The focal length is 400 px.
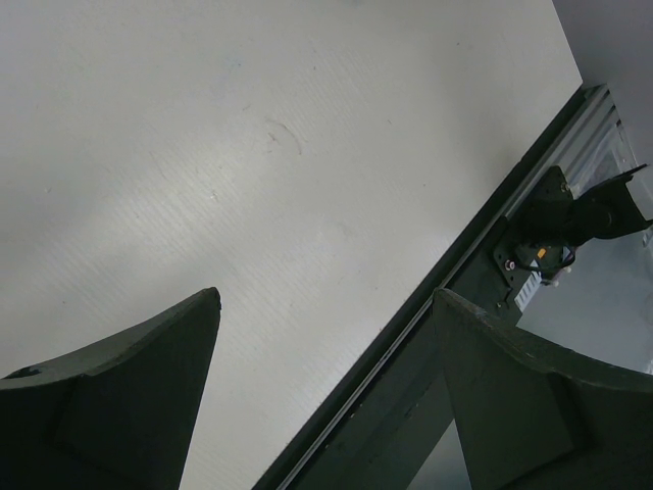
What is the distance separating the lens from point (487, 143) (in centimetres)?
52.1

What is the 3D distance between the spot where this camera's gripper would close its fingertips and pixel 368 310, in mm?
291

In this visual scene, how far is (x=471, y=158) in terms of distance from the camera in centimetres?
50.7

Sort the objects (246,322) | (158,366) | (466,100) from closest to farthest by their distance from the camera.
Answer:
(158,366) < (246,322) < (466,100)

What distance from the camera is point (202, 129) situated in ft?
1.107

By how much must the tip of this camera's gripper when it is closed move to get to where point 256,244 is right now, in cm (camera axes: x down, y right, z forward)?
(-2.3, -6.4, 21.6)

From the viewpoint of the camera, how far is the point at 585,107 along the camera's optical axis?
64.5 cm

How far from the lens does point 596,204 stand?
0.456 metres

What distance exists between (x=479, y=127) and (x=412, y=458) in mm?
415

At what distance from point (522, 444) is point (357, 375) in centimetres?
36.4

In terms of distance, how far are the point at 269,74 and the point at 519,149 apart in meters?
0.374

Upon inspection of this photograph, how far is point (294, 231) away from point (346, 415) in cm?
20.5

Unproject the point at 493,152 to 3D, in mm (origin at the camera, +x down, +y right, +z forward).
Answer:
(-131, 217, 528)

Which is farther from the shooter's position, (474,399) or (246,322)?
(246,322)

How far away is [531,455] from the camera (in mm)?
77

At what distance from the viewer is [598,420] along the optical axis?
0.058 metres

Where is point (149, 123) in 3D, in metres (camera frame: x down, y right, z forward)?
(-0.102, -0.143, 0.317)

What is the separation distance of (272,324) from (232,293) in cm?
5.0

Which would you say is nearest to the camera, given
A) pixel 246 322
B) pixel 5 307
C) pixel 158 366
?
pixel 158 366

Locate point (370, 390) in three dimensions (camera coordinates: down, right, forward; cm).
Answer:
(15.2, 4.6, 43.8)

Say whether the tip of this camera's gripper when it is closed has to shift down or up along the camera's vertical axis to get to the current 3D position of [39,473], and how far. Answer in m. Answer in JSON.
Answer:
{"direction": "down", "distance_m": 0.018}

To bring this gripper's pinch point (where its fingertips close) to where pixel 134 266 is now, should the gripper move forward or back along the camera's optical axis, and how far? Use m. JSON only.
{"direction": "forward", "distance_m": 0.165}

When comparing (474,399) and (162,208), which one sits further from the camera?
(162,208)

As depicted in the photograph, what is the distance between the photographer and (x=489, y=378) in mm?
97

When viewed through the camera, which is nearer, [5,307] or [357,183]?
[5,307]

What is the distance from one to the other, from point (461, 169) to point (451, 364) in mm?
416

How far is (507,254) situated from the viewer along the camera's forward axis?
1.765 feet
